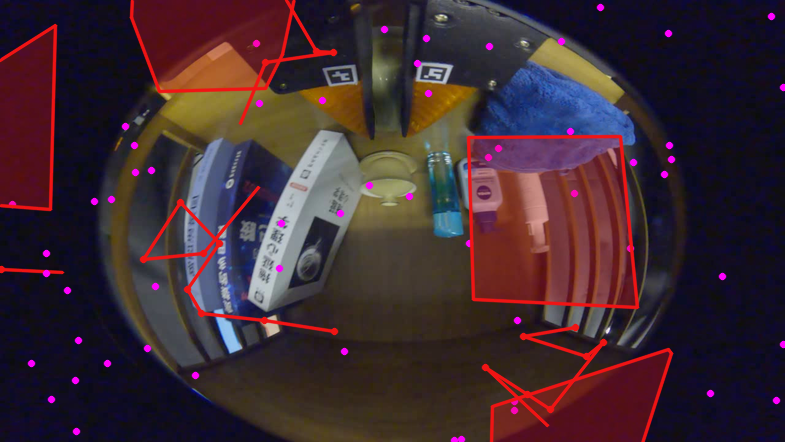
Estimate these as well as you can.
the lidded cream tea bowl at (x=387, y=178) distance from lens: 24.6 cm
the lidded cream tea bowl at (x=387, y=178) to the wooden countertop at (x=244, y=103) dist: 19.9 cm
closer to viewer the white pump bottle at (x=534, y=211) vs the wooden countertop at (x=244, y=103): The wooden countertop
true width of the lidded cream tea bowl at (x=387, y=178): 6.7 cm
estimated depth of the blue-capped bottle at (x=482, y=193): 27.4 cm
